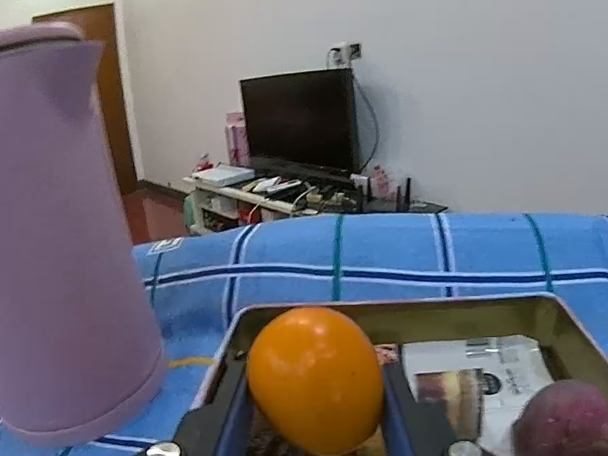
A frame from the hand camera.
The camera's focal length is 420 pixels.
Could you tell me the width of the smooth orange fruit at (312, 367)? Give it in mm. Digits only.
33
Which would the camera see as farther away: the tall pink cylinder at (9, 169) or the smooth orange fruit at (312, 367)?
tall pink cylinder
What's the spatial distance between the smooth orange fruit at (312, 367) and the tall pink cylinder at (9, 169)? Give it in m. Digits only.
0.169
